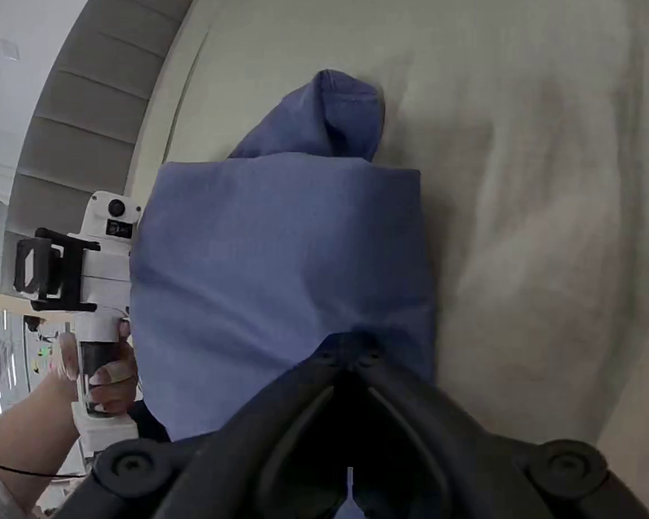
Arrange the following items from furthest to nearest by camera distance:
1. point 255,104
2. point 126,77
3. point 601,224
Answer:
1. point 126,77
2. point 255,104
3. point 601,224

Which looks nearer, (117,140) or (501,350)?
(501,350)

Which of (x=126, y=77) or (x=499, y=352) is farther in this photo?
(x=126, y=77)

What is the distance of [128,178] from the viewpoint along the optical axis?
75.9 cm

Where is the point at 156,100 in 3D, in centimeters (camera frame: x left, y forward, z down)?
(42.9, 64.6, -37.2)

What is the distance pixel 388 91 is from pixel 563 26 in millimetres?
74

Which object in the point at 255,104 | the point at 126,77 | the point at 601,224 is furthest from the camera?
the point at 126,77

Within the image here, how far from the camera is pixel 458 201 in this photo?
3.64 inches

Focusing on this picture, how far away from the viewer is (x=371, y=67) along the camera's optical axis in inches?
4.89

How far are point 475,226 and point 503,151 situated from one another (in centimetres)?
2.5

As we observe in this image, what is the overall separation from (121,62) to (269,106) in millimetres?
935

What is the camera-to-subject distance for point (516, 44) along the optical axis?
75mm

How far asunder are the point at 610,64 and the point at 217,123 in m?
0.28

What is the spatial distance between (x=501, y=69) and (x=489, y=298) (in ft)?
0.25

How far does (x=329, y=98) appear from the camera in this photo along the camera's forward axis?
124mm

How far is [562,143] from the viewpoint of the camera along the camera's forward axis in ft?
0.22

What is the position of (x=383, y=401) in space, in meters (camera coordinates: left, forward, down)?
(-0.014, 0.075, 0.037)

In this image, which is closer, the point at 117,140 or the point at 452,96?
the point at 452,96

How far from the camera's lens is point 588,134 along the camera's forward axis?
6.1 centimetres

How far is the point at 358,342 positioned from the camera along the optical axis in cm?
10.5

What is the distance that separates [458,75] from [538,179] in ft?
0.16

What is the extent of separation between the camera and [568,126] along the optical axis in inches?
2.58

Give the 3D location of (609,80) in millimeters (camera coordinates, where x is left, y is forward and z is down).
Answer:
(-81, 54, -47)
